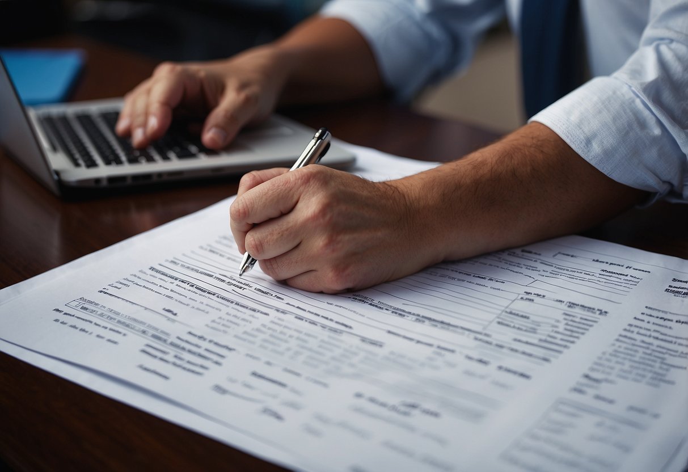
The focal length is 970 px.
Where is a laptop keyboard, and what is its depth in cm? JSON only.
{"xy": [110, 145], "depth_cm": 96.7}
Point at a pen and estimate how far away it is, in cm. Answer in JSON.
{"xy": [302, 161], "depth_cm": 79.2}
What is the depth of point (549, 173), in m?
0.809
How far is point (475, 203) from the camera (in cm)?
78.9
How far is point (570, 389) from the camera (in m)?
0.652
